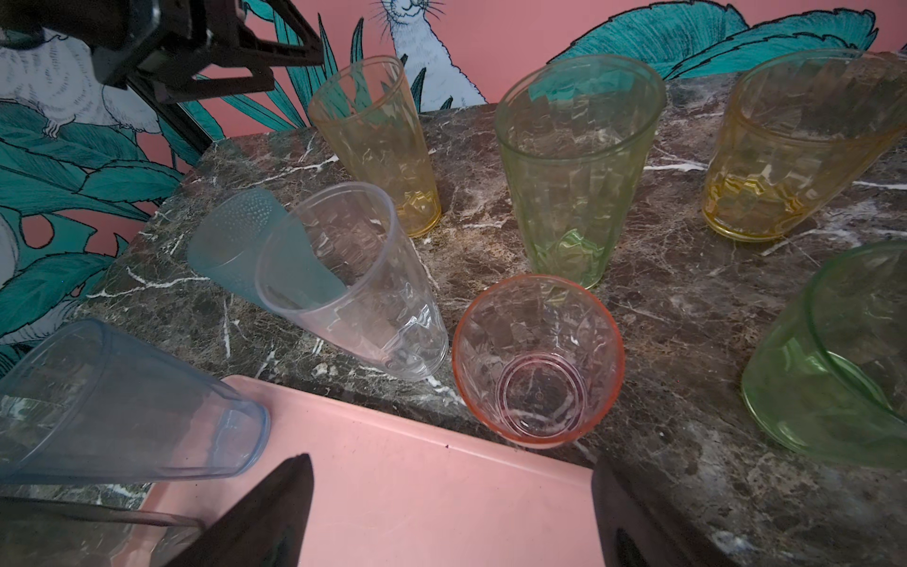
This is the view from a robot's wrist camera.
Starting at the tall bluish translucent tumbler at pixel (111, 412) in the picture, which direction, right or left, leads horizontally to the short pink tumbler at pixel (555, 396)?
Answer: Right
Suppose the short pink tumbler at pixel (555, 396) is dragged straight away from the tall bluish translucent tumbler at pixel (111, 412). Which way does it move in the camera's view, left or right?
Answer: Right
